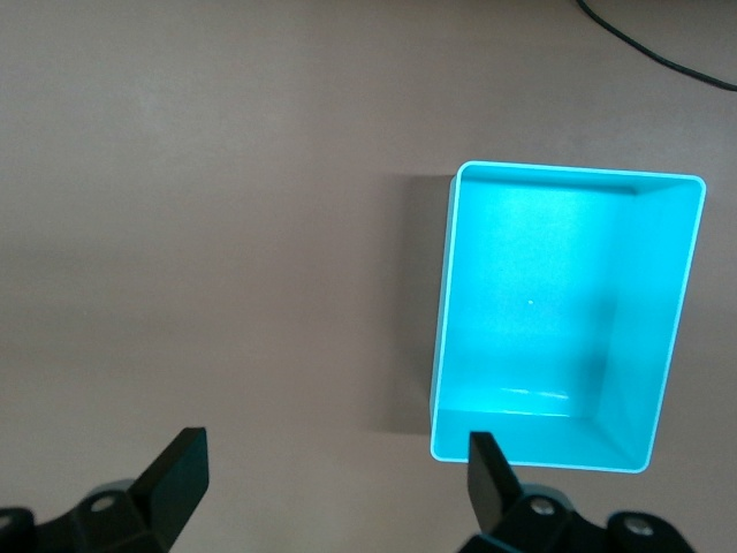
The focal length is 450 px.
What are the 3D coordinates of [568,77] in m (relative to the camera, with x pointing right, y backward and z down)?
(0.224, -0.502, -0.228)

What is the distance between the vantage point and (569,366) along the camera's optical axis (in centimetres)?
56.8

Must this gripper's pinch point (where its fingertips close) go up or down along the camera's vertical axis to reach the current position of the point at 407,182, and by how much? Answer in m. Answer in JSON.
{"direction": "up", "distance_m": 0.173}

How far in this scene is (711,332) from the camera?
0.555 meters

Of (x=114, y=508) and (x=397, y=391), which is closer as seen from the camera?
(x=114, y=508)

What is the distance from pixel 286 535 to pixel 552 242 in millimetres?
537

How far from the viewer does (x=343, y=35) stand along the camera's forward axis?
0.498m

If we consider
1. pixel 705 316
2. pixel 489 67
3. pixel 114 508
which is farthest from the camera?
pixel 705 316

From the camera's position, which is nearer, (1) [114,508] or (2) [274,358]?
(1) [114,508]

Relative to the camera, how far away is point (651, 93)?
1.651ft

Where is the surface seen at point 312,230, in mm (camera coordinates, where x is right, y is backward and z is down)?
(-71, -542, -57)

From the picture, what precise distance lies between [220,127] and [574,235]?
440mm

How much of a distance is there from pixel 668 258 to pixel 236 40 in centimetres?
53.0

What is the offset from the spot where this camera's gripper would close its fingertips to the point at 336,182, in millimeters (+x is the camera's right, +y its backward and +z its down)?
(-30, -366, -173)

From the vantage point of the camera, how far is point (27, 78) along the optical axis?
0.514 metres

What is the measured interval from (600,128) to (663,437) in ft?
1.345

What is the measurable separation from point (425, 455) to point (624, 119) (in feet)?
1.585

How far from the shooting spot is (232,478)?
2.002ft

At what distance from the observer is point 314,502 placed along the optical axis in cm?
61.5

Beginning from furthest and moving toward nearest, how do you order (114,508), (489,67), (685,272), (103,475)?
(103,475) > (489,67) > (685,272) > (114,508)

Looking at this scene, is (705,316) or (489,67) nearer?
(489,67)

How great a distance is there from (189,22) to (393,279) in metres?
0.376

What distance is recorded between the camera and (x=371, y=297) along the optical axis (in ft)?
1.825

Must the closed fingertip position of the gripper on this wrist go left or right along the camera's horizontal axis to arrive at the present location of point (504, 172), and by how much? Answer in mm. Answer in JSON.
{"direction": "right", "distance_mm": 149}

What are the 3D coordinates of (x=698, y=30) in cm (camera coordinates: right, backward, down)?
(36.2, -49.0, -27.4)

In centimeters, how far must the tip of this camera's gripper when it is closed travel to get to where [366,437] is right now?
45.6

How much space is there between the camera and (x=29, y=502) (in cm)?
62.4
